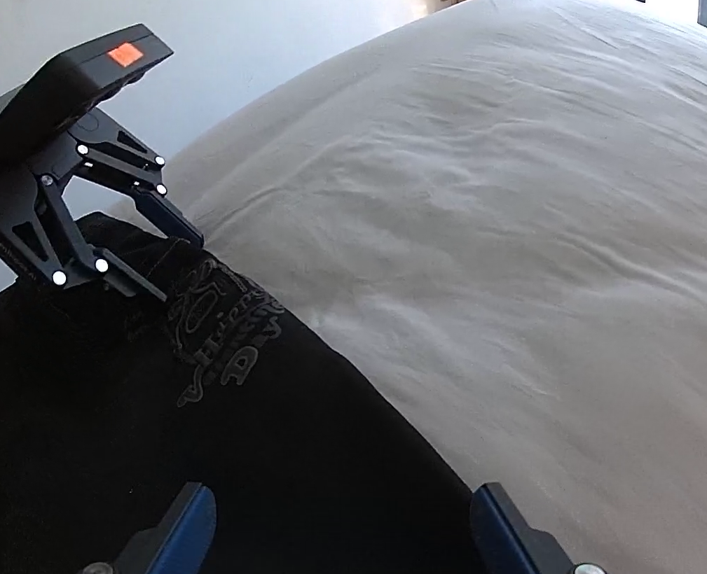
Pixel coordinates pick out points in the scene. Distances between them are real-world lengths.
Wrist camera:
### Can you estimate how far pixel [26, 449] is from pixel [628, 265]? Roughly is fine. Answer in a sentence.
I'd say 0.35 m.

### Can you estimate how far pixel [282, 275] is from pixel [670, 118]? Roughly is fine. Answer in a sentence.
I'd say 0.38 m.

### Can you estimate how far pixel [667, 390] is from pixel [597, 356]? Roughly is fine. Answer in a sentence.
I'd say 0.04 m.

